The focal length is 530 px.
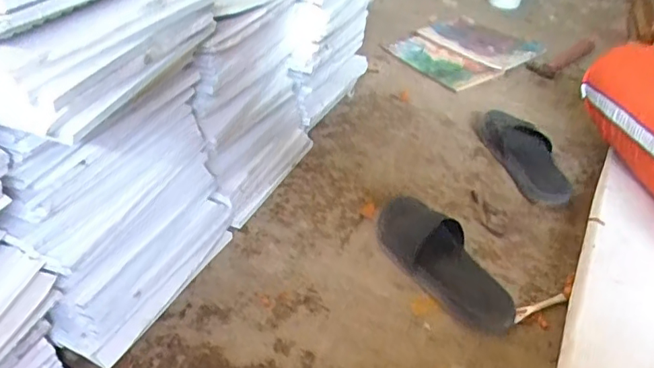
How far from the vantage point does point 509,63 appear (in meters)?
1.531

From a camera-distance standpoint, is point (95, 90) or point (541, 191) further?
point (541, 191)

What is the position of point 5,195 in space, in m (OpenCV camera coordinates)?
(-0.303, 0.011, 0.500)

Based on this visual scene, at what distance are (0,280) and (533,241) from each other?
2.490ft

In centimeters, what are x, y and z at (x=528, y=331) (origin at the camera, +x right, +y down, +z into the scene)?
(28.6, 20.9, 75.3)

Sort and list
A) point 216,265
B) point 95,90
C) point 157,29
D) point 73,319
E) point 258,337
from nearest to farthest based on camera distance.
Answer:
point 95,90
point 157,29
point 73,319
point 258,337
point 216,265

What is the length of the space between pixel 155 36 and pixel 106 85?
81 mm

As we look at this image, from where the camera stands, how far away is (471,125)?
1154 mm

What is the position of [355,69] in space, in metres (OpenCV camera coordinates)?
(0.066, -0.263, 1.219)

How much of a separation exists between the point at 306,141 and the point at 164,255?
1.350 ft

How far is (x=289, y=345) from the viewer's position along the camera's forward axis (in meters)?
0.717

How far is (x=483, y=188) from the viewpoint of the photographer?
39.58 inches

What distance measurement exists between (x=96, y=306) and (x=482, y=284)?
1.763 ft

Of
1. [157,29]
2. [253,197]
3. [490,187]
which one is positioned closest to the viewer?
[157,29]

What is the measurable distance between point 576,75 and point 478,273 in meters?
0.866

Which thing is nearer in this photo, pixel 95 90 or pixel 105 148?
pixel 95 90

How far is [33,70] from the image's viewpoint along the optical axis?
17.09 inches

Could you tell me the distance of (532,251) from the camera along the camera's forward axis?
2.853 ft

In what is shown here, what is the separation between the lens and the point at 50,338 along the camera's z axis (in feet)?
2.110

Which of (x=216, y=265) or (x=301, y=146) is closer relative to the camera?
(x=216, y=265)

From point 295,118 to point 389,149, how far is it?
0.684ft

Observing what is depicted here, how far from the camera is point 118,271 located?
0.656 m

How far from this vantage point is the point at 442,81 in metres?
1.365
